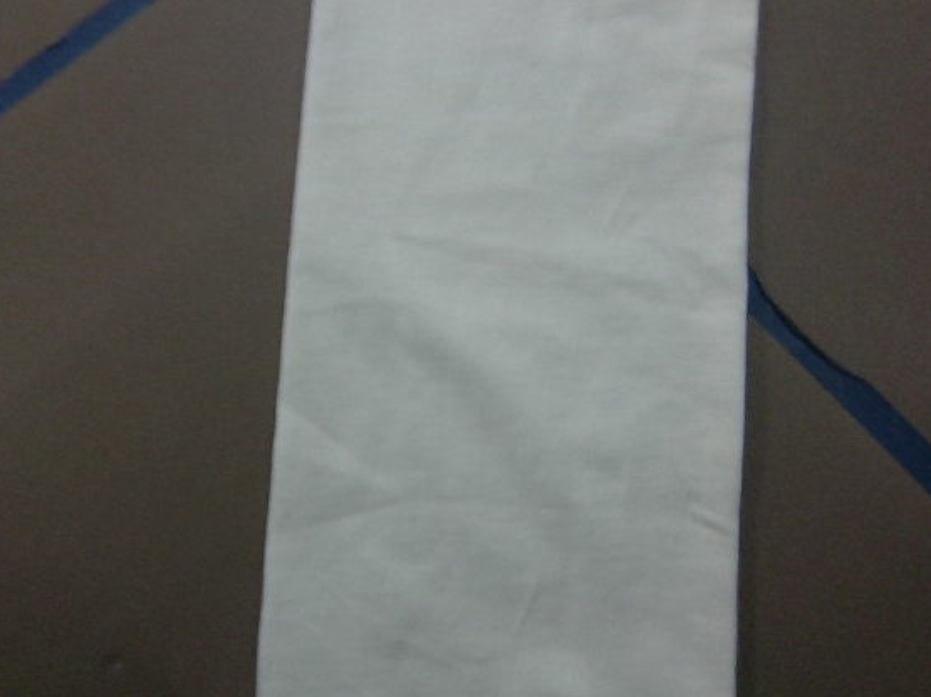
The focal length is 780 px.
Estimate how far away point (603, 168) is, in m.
0.221
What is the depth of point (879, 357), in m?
0.205
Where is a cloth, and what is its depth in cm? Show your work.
Location: (502, 536)
Edge pixels: (285, 319), (743, 334)
Apparent span = √((743 − 285)² + (334 − 319)²) = 458 px
Actual span ≈ 12.4 cm
Distance = focal length × actual span ÷ apparent span = 780 × 12.4 ÷ 458 = 21.1 cm
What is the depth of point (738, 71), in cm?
22.0
